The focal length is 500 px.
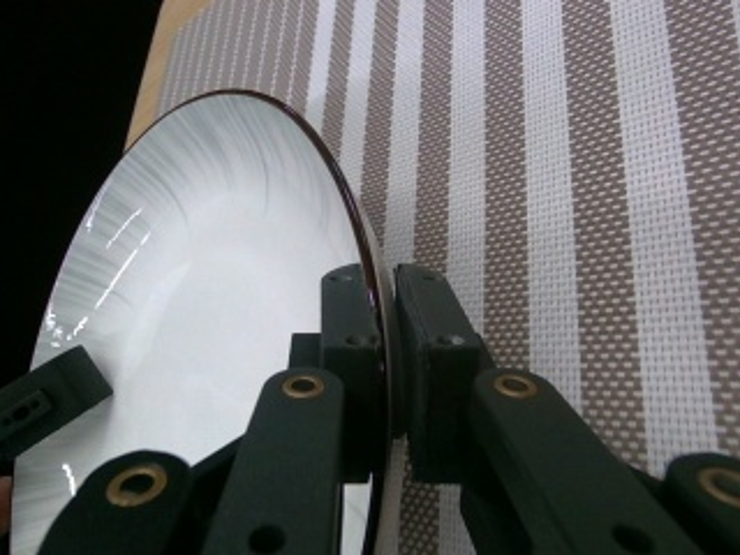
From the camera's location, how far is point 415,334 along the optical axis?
0.077m

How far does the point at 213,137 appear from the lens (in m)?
0.147

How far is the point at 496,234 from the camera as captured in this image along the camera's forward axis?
0.132m

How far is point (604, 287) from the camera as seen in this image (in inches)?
4.41

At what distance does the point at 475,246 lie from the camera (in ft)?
0.444

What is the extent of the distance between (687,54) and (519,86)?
0.129 ft

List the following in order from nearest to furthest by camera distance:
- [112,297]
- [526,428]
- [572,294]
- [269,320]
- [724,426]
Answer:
[526,428] → [724,426] → [572,294] → [269,320] → [112,297]

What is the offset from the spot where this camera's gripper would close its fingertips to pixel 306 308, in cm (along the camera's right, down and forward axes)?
(-1.8, 0.2, 1.6)

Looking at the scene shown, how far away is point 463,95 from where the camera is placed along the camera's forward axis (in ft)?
0.499

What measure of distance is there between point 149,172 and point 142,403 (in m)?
0.084

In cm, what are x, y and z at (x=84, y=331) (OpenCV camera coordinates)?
(-11.4, 2.2, 19.3)

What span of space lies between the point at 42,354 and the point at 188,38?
21.7 cm

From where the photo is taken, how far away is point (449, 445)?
7.6 centimetres

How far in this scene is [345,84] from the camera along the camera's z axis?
19.1cm

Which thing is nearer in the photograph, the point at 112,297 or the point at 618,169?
the point at 618,169

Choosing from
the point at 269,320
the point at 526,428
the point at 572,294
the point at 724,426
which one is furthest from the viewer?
the point at 269,320

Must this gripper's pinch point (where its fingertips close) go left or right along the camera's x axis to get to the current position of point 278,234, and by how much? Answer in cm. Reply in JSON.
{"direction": "left", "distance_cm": 2.8}

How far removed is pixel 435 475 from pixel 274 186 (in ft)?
0.298

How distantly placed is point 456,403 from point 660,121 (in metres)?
0.084

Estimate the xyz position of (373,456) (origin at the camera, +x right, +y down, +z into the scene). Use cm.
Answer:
(0.0, 2.6, 7.4)

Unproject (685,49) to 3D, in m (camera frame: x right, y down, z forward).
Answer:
(0.070, -0.051, 0.115)

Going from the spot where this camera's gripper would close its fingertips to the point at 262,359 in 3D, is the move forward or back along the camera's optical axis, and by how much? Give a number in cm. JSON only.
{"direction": "forward", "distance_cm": 2.8}

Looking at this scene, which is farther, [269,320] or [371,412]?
[269,320]

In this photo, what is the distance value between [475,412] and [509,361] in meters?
0.054

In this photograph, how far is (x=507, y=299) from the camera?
126mm

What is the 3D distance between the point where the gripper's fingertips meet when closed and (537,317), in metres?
0.038
